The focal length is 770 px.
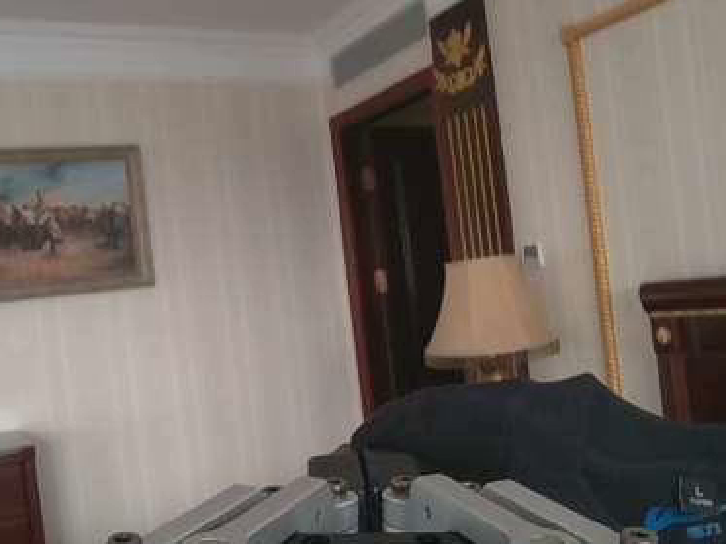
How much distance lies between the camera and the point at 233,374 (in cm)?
342.4

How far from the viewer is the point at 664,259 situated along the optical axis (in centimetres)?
222.6

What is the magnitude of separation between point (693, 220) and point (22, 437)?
2.339 metres

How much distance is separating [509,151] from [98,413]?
1.921 metres

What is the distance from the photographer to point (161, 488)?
321.4cm

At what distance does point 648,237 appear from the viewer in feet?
7.429

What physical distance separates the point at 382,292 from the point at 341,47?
3.778ft

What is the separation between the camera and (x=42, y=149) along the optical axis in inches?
120.09

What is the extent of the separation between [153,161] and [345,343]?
1239 mm

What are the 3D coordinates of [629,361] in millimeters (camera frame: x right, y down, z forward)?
(793, 268, 2351)

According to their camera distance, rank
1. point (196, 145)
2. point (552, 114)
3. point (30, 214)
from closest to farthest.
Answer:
point (552, 114) < point (30, 214) < point (196, 145)

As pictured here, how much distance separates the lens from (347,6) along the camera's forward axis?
11.092 feet

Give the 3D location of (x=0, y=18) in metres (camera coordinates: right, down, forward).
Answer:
(-1.420, -0.995, 2.948)

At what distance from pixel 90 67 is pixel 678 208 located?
7.682ft

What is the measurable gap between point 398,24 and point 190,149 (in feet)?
3.419

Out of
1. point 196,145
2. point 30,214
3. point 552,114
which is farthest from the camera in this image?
point 196,145

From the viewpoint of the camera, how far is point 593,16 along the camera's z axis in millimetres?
2345

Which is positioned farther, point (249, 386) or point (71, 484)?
point (249, 386)

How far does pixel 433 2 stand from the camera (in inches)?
117.23

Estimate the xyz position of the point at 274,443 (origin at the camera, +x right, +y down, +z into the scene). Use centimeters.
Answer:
(-40.6, 78.6, 350.1)

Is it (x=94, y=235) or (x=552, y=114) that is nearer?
(x=552, y=114)

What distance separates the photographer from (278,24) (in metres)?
3.503
